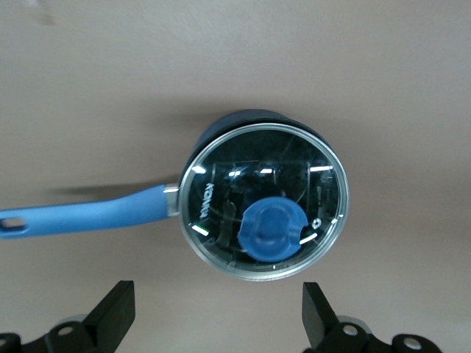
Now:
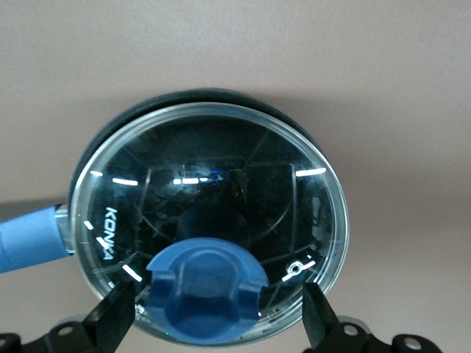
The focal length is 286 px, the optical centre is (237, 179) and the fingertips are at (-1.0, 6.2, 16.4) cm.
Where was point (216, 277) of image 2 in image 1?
[276, 222]
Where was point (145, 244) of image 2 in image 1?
[227, 207]
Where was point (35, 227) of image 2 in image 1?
[152, 197]
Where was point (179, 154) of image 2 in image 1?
[241, 154]
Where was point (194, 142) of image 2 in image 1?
[251, 146]
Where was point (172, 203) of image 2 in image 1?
[238, 185]
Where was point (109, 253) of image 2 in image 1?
[204, 212]
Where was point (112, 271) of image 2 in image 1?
[204, 224]
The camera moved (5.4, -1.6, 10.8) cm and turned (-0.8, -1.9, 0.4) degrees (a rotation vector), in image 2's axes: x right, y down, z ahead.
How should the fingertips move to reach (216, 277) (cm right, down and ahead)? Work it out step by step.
In image 1: (276, 222)
Lens distortion: small
With the camera's turn undone = (276, 222) rotated by (0.8, 1.9, -0.4) degrees = (286, 218)
Parallax in x = 286 - 216 = 70 px
Pixels from centre = 286 - 237 = 49 px
Depth = (focal length * move right - pixels from centre * move ahead) / parallax = (286 * 5.4 - 49 * 10.8) / 70 = (1544.4 - 529.2) / 70 = 1015.2 / 70 = 14.5 cm
Right of the camera = (x - centre x) * depth / focal length = (216 - 237) * 14.5 / 286 = -1.1 cm
Down from the camera = (y - centre y) * depth / focal length = (277 - 179) * 14.5 / 286 = 5.0 cm
Offset = (right, down, depth) - fingertips = (-1.1, 5.0, 14.5) - (-1.0, 6.2, 16.4) = (-0.1, -1.2, -1.9) cm
Between the fingers? maybe
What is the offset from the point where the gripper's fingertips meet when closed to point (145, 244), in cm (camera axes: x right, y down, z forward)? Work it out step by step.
In image 1: (227, 207)
Lens distortion: small
With the camera's turn undone = (227, 207) rotated by (0.8, 1.9, -0.4) degrees = (237, 203)
Parallax in x = 237 - 145 = 92 px
Pixels from centre = 237 - 237 = 0 px
Depth = (focal length * move right - pixels from centre * move ahead) / parallax = (286 * 5.4 - 0 * 10.8) / 92 = (1544.4 - 0) / 92 = 1544.4 / 92 = 16.8 cm
Right of the camera = (x - centre x) * depth / focal length = (145 - 237) * 16.8 / 286 = -5.4 cm
Down from the camera = (y - centre y) * depth / focal length = (244 - 179) * 16.8 / 286 = 3.8 cm
Offset = (right, down, depth) - fingertips = (-5.4, 3.8, 16.8) - (-1.0, 6.2, 16.4) = (-4.4, -2.4, 0.4) cm
Between the fingers? no
